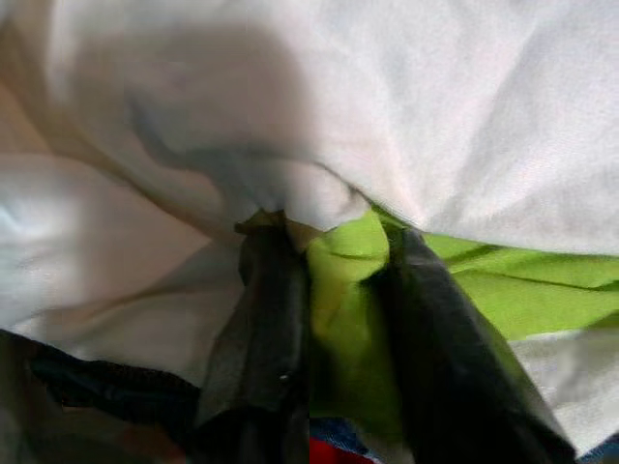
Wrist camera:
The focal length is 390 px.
What depth would a depth sensor at the camera report for pixel (x=344, y=138) in m? Return JSON.
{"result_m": 0.072}
nearer the camera? pixel (x=48, y=263) or pixel (x=420, y=316)
Return JSON.
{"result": "pixel (x=420, y=316)"}
camera to pixel (x=112, y=270) distance pls
Measure in m. Return JSON.
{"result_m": 0.100}
i need the depth for pixel (x=49, y=278)
Measure in m. Return JSON.
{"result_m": 0.099}
Quick one: depth of pixel (x=536, y=192) in m? Return JSON.
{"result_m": 0.094}
Report the depth value at pixel (x=196, y=210). Measure in m. Return JSON.
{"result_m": 0.091}
Could you tell me how far apart pixel (x=344, y=138) and pixel (x=112, y=270) really are in m? Return JSON.
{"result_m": 0.069}
Could you work out the distance between pixel (x=536, y=192) and pixel (x=420, y=316) in m? Return JSON.
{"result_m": 0.052}
